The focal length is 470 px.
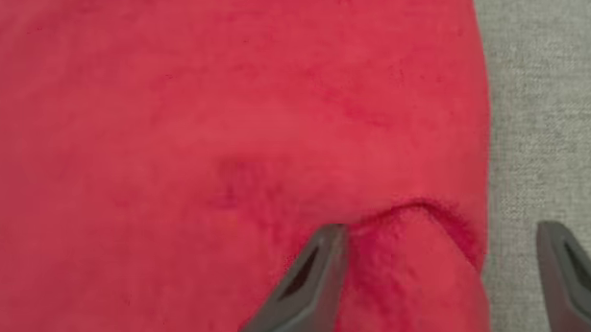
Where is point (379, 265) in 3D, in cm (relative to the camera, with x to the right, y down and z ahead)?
(1.7, 2.1, 9.9)

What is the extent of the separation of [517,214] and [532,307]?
0.083ft

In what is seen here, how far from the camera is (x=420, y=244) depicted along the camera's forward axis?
97mm

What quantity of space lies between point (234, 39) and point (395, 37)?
39 millimetres

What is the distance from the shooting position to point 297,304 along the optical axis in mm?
84

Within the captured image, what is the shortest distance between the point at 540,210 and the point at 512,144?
0.071 feet

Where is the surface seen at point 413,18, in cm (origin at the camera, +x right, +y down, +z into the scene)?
(2.9, -3.6, 11.6)

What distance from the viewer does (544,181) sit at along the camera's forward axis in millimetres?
120

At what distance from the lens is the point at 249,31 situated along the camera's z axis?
0.12 m

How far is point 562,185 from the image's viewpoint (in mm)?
118

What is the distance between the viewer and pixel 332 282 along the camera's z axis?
92 millimetres

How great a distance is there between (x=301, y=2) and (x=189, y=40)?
2.9 centimetres

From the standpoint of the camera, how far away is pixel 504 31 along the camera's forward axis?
0.478ft

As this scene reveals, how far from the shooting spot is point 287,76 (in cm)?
11.8

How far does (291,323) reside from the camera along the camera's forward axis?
80 millimetres

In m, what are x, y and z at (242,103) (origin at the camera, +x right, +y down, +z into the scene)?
(-0.012, -0.014, 0.118)

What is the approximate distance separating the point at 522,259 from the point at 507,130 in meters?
0.04
